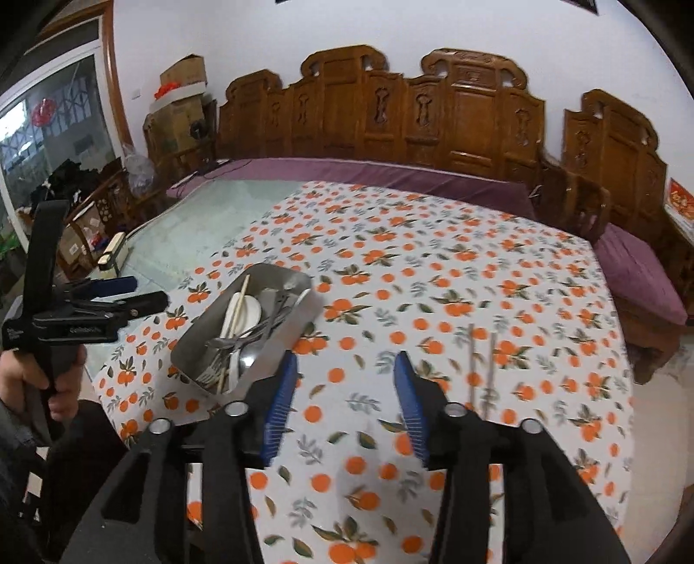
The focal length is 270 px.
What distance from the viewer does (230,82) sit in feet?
4.554

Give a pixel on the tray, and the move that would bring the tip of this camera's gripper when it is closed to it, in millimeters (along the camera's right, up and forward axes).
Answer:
(303, 282), offset (-63, 51, 258)

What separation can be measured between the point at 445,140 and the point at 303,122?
32.49 inches

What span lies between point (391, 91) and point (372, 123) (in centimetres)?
20.8

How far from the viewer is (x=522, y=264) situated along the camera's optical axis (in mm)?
434

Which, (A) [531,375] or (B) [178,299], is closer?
(A) [531,375]

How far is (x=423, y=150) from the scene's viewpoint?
3.710 ft

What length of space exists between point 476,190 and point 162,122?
214.2 cm

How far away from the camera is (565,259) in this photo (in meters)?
0.437

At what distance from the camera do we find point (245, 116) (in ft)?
4.861

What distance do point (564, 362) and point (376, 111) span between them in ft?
4.427

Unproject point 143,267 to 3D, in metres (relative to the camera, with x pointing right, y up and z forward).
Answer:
(-0.534, 0.067, 0.558)

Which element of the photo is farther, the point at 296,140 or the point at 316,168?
the point at 296,140

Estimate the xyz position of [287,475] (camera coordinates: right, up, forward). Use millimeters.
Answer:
(-61, -192, 228)

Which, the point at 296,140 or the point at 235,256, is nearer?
the point at 235,256

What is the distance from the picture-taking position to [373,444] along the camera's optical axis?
0.250 metres

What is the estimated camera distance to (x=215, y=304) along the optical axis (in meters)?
0.352

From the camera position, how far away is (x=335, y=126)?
50.05 inches
